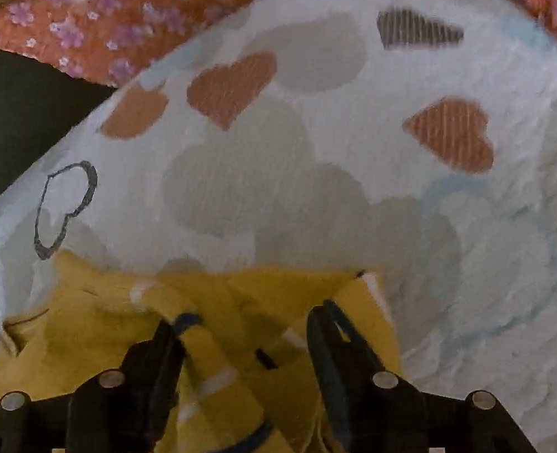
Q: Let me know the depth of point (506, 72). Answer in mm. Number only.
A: 194
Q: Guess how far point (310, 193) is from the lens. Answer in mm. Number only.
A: 209
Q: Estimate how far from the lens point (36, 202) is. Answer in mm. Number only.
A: 328
